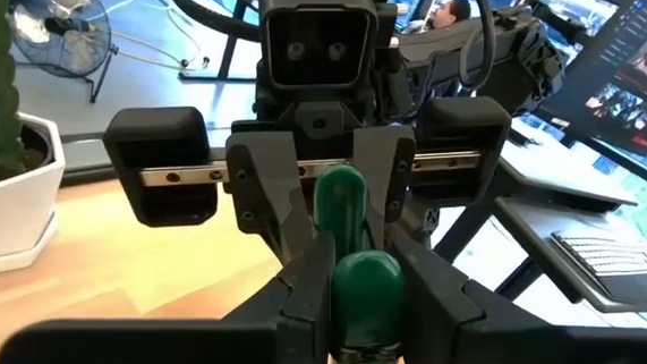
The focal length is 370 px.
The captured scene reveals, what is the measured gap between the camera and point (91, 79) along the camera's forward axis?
88.51 inches

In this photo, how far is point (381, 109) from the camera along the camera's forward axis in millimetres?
265

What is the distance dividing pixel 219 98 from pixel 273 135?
290.4 cm

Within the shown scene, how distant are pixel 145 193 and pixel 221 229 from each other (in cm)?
42.6

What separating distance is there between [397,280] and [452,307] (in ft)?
0.065

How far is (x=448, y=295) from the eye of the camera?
0.219ft

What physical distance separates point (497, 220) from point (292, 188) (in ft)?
3.299

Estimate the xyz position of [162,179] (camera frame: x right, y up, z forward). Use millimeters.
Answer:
(-75, 1, 171)

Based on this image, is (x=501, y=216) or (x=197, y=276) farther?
(x=501, y=216)

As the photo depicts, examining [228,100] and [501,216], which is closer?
[501,216]

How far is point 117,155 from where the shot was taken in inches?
6.20

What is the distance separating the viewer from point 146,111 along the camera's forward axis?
164 mm

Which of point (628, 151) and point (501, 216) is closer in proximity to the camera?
point (501, 216)

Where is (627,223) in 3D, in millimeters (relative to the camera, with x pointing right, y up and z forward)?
(988, -137, 1175)

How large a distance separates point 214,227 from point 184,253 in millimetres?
73

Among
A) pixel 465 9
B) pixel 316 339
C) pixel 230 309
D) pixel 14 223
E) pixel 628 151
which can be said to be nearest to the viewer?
pixel 316 339

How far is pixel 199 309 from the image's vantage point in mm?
463

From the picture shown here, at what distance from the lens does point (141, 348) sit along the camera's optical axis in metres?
0.035

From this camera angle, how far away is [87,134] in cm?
192.1

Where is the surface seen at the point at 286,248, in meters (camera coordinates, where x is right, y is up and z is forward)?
(-0.014, -0.026, 0.141)

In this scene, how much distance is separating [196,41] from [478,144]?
3.764 m

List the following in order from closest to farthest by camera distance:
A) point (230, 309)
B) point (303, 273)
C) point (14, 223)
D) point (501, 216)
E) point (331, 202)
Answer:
point (303, 273) → point (331, 202) → point (14, 223) → point (230, 309) → point (501, 216)

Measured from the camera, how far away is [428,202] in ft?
0.673
